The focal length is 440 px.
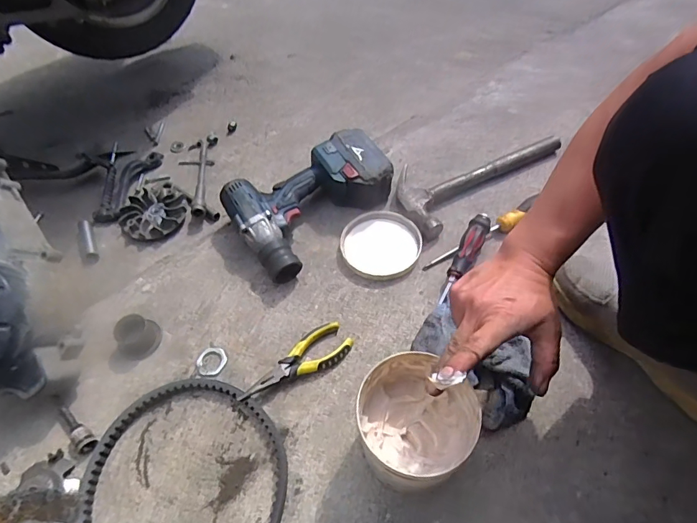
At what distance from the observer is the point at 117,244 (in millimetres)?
709

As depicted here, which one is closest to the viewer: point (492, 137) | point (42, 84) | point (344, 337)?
point (344, 337)

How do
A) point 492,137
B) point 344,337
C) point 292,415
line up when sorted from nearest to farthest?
point 292,415
point 344,337
point 492,137

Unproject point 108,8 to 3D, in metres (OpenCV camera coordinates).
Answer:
(-0.432, -0.456, 0.800)

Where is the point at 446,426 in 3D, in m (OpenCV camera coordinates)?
(0.105, 0.177, 0.477)

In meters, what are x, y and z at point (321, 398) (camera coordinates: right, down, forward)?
(-0.034, 0.172, 0.558)

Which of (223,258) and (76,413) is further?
(223,258)

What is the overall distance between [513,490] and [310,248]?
416 mm

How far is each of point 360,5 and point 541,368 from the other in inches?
40.72

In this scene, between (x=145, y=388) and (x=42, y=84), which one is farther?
(x=42, y=84)

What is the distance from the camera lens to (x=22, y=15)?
28.11 inches

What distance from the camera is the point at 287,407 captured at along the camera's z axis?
0.56 metres

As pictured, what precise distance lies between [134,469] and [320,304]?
0.30 m

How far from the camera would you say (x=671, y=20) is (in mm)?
938

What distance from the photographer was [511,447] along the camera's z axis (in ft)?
1.70

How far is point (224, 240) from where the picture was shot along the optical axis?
70.8 centimetres

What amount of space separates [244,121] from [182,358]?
1.568ft

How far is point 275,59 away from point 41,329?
29.15 inches

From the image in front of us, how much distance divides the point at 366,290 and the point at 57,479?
1.434ft

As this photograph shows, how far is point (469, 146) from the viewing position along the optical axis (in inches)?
31.10

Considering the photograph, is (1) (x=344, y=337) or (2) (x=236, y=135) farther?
(2) (x=236, y=135)

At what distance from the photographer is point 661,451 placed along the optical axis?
499 millimetres

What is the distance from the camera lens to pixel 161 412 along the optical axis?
22.04 inches
